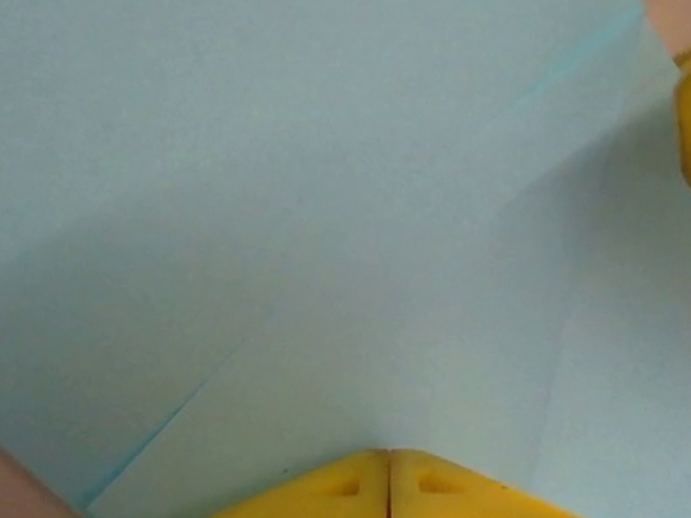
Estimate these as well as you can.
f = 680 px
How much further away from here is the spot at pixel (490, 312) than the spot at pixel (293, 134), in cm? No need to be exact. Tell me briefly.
Something like 2 cm.
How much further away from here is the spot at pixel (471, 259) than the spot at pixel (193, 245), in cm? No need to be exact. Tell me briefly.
Something like 2 cm.
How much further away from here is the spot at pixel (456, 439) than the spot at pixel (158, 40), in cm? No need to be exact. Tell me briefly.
Something like 3 cm.
